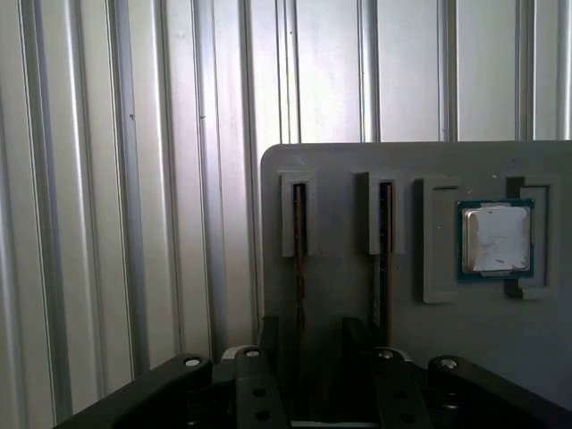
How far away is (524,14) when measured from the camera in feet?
0.56

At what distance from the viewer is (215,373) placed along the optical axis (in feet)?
0.35

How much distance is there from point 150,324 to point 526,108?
0.22m

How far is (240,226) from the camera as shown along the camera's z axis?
174 millimetres

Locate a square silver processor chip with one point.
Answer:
(496, 237)

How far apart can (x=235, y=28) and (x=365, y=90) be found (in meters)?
0.07

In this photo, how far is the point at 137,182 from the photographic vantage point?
0.564 ft

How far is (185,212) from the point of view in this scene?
0.568 ft

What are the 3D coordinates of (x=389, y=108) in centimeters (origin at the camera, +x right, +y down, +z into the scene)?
(5.0, -5.4, 17.2)

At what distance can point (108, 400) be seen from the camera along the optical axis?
8.3cm

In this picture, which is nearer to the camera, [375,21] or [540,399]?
[540,399]

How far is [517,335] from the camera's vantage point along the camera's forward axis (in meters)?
0.17

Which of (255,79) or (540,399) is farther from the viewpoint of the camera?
(255,79)

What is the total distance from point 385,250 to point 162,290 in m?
0.11

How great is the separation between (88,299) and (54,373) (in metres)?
0.04

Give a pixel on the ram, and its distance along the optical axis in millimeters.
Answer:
(300, 268), 163 millimeters

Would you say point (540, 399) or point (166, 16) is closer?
point (540, 399)

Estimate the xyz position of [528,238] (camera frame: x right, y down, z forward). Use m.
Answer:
(0.111, 0.009, 0.160)

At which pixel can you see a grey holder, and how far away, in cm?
[358,170], 16.3 cm

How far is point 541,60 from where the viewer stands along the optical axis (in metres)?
0.17
